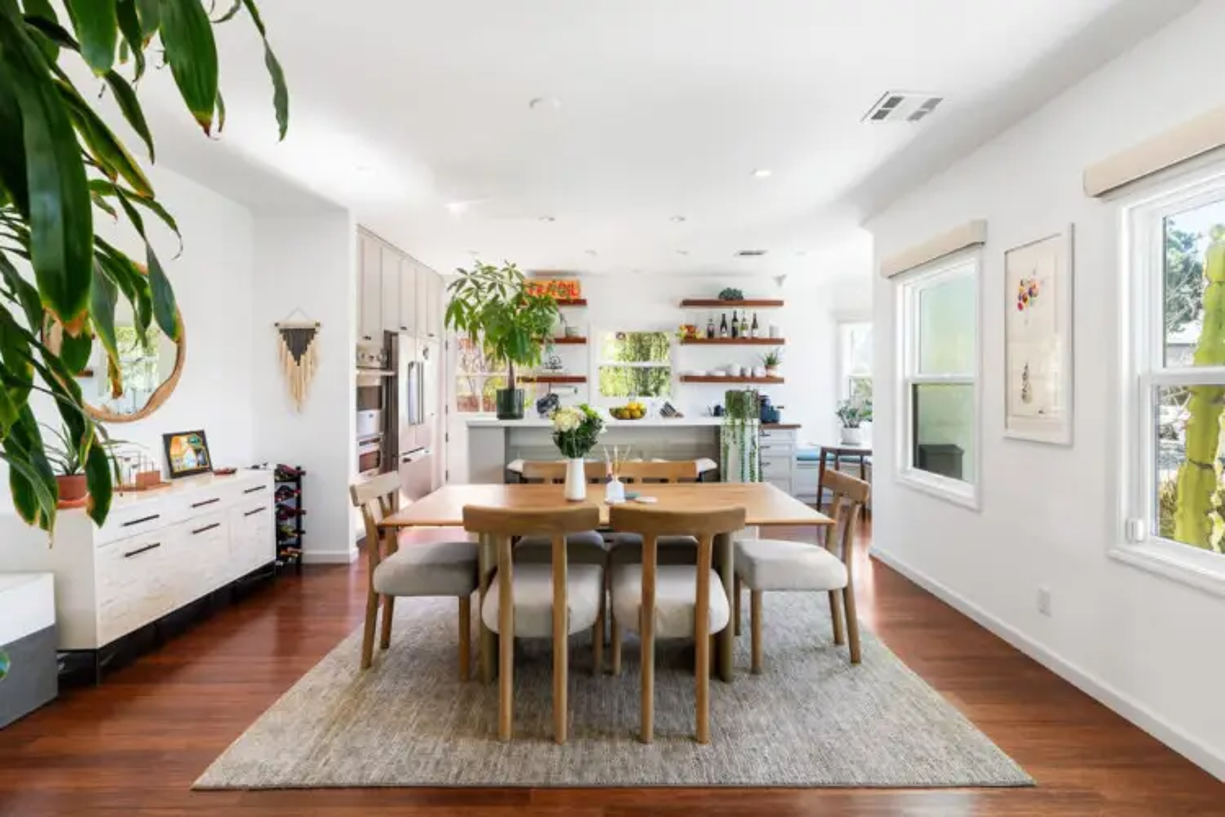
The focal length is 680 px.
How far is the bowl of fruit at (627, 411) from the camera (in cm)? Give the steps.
Edge pixels: (608, 410), (646, 409)
Actual size ≈ 33.9 cm
Size in the image = √((646 - 608)² + (410 - 409)²) = 38 px
Depth = focal length · actual size / size in the image = 680 · 33.9 / 38 = 606.6 cm
